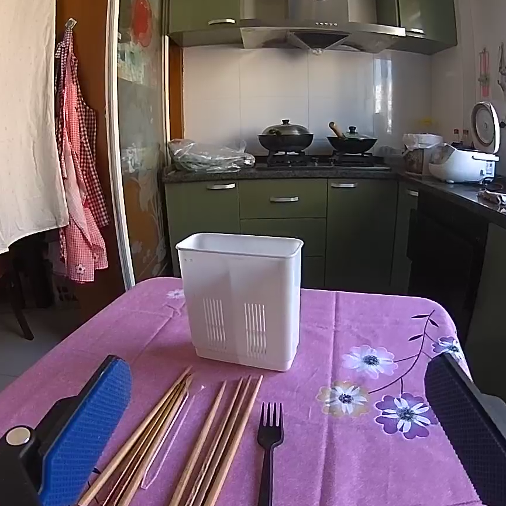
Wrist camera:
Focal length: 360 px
Operator: Based on the image, is the white basket located at <238, 280> more than 32 centimetres across?
Robot: No
Operator: In the wrist camera's frame, what's the left/right, up/down and forward/back translation from the white basket located at <238, 280> to the fork located at <271, 417>?
Robot: 3.6 centimetres right; 14.8 centimetres down; 3.9 centimetres back
